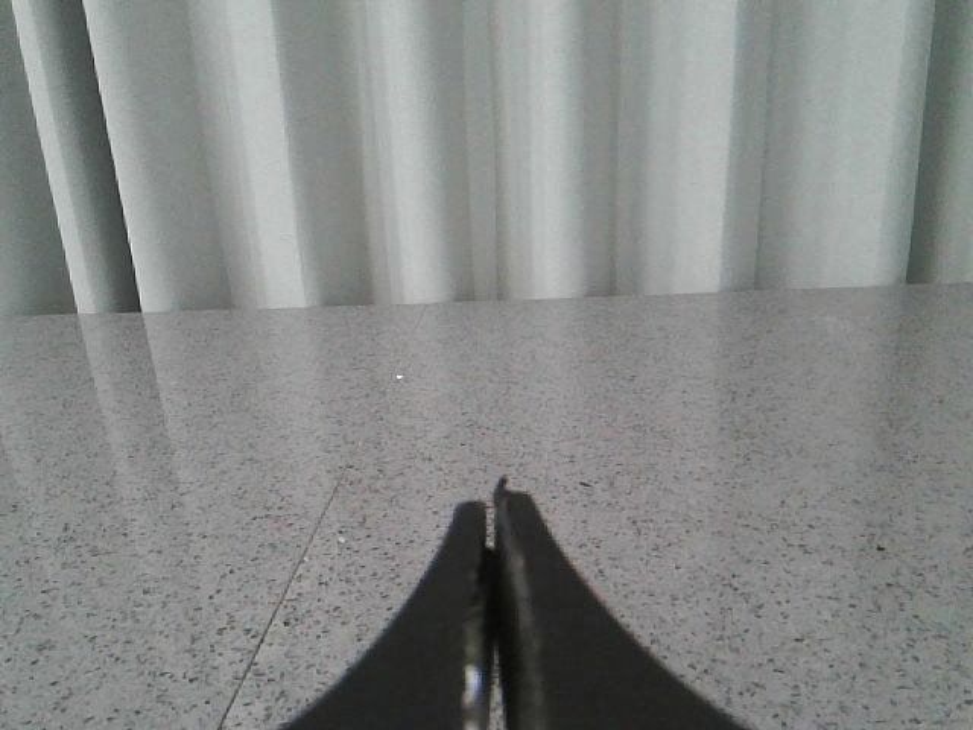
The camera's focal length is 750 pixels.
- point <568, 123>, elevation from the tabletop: 156 mm.
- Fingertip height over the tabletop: 112 mm.
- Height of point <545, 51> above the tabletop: 215 mm.
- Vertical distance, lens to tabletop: 179 mm.
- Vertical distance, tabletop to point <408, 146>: 144 mm.
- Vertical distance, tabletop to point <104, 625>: 0 mm.
